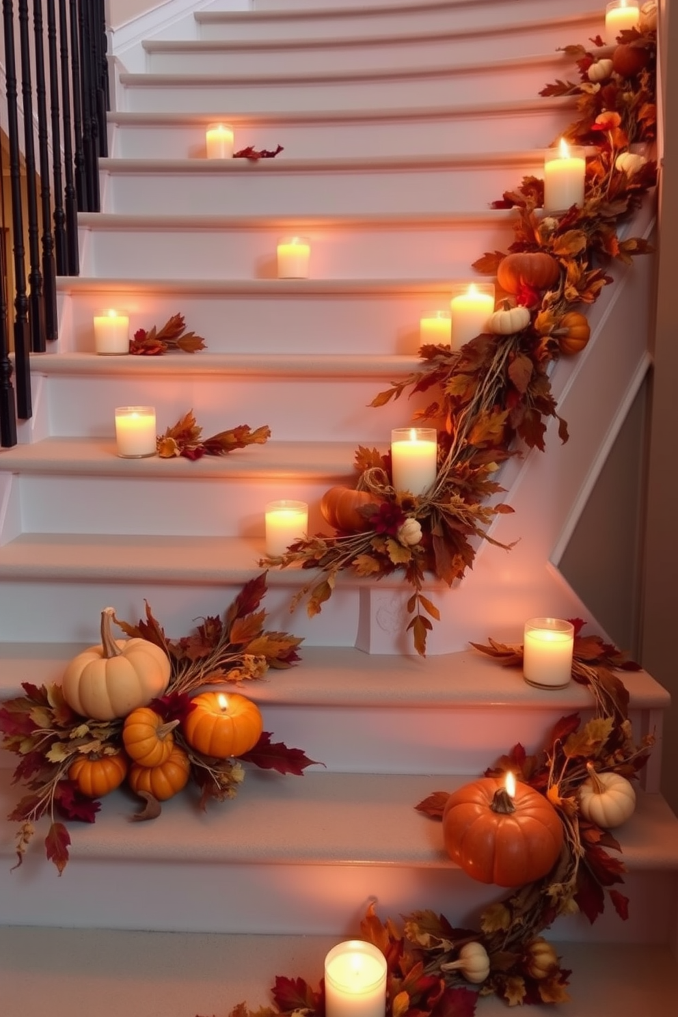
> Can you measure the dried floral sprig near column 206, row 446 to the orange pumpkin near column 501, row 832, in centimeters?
99.5cm
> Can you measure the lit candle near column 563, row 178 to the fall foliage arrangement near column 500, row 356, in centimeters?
48.4cm
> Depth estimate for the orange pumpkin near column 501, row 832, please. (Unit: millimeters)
1985mm
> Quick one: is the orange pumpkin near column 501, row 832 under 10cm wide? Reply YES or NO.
NO
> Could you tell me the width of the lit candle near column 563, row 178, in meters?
0.084m
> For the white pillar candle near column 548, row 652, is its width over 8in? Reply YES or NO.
NO
